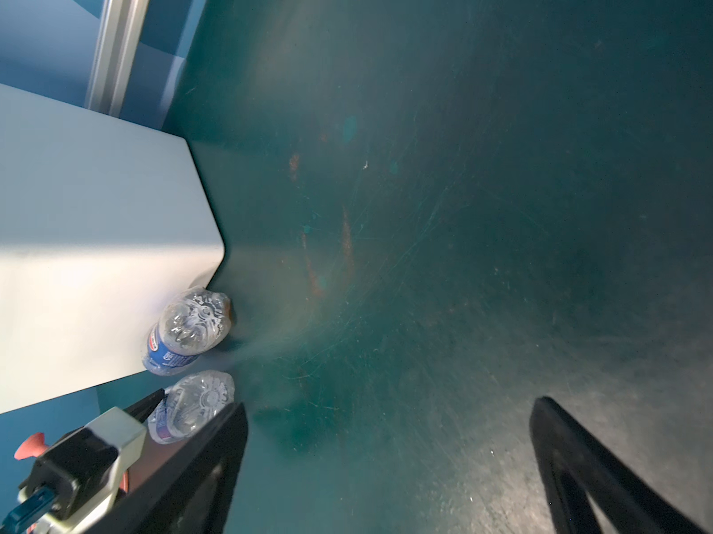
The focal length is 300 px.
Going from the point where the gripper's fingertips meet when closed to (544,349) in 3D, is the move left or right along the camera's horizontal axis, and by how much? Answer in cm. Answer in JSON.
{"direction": "right", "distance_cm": 8.7}

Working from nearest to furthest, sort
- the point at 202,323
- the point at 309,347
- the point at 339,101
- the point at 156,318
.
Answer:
the point at 339,101, the point at 309,347, the point at 202,323, the point at 156,318

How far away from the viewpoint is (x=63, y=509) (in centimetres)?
23.6

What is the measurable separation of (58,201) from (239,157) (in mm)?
152

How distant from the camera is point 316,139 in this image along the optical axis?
25.1 cm

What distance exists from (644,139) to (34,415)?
1073mm

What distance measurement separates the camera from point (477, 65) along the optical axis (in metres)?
0.160

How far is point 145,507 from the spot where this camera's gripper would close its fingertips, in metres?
0.057

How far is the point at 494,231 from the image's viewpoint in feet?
0.519

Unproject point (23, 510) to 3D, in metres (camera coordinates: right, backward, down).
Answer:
(-0.223, -0.231, 0.153)

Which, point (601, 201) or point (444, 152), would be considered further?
point (444, 152)

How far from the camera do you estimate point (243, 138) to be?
1.077ft

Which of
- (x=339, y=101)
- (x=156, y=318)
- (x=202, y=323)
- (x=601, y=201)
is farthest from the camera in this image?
(x=156, y=318)

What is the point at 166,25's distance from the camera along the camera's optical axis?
39.3 cm

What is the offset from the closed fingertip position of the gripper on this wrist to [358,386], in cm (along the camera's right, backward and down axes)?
(-0.3, -13.0, 3.8)

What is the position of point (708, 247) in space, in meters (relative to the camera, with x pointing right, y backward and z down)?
(0.136, -0.105, -0.007)

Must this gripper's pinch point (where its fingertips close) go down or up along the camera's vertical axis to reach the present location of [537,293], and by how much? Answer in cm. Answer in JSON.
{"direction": "up", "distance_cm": 3.2}

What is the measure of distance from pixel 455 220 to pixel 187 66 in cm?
45.6

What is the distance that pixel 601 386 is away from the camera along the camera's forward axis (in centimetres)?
13.0

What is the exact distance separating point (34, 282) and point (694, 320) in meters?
0.421

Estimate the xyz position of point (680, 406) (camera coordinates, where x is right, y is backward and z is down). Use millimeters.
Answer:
(129, -113, 52)

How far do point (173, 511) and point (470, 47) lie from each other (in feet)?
0.720

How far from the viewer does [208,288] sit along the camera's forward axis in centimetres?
38.5

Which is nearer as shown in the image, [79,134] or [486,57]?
[486,57]

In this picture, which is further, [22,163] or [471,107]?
[22,163]

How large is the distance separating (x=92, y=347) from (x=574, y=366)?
1.485ft

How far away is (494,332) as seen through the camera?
0.526 ft
